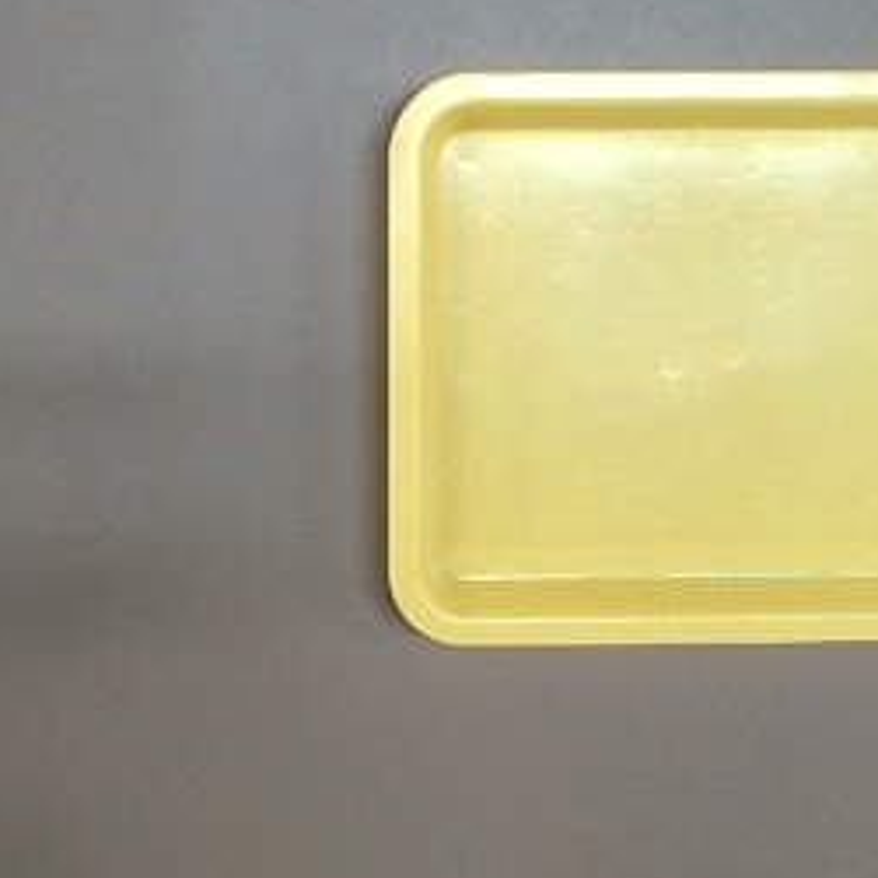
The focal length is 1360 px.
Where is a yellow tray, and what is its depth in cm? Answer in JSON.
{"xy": [407, 365], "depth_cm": 62.0}
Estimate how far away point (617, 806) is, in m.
0.69
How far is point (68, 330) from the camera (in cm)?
64.2
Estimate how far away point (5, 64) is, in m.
0.62
